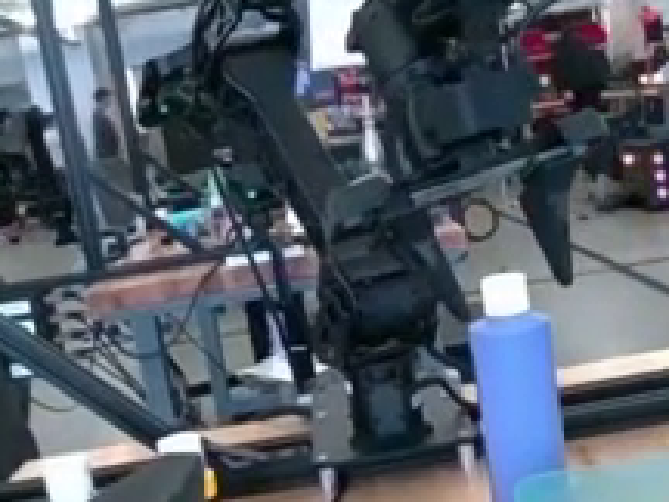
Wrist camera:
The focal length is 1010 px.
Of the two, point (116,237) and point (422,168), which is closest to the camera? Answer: Point (422,168)
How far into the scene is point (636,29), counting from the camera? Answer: 543.9 cm
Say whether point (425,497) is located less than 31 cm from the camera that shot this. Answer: No
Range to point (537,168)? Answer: 63.0 cm
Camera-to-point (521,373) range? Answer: 57.9 cm
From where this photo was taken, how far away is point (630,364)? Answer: 87.9 cm
